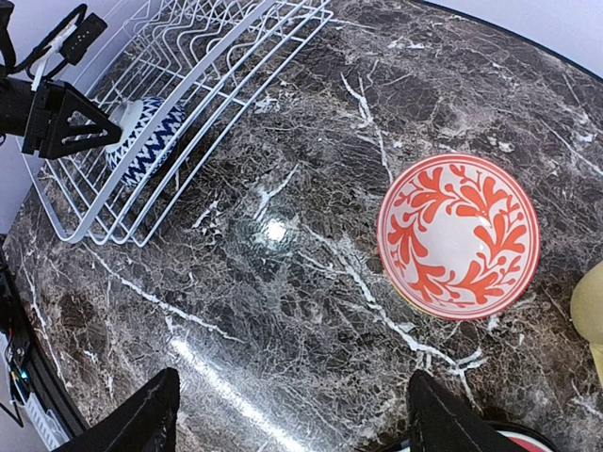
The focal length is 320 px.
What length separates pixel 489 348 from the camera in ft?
0.714

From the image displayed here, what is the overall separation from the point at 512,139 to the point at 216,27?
0.443 metres

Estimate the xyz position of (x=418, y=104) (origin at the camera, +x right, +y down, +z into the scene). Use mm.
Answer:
(129, -125, 298)

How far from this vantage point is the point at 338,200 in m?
0.294

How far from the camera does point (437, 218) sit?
0.236 meters

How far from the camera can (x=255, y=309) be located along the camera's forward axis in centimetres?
28.7

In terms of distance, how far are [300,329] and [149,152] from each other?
223 millimetres

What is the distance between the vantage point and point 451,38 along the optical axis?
0.309 m

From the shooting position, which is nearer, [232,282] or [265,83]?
[232,282]

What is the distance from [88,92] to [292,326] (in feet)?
1.899

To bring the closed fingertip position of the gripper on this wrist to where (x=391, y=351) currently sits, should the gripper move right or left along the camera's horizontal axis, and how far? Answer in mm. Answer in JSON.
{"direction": "right", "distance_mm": 80}

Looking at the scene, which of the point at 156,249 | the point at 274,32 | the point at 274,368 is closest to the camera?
the point at 274,368

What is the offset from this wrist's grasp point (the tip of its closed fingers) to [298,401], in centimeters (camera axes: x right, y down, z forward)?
(0.4, 9.9, 15.7)

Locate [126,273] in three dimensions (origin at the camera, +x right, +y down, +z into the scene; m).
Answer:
(-0.196, 0.055, 0.344)

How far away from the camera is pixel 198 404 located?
274 millimetres

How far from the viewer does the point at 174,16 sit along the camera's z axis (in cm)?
49.3

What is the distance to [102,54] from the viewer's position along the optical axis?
1.683 ft

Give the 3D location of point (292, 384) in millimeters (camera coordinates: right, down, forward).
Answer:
(0, 137, 257)

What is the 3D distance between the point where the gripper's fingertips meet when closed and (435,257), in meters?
0.176

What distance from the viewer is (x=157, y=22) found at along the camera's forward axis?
508mm

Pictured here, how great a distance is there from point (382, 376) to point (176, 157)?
1.057 ft

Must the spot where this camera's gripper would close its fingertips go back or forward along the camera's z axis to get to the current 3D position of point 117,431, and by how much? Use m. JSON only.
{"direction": "back", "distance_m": 0.038}

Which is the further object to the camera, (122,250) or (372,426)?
(122,250)

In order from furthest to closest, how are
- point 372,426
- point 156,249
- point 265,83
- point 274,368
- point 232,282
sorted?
1. point 265,83
2. point 156,249
3. point 232,282
4. point 274,368
5. point 372,426

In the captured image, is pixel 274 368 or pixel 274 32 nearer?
pixel 274 368

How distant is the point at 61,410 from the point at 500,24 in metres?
0.797

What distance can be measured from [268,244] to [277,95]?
0.175 meters
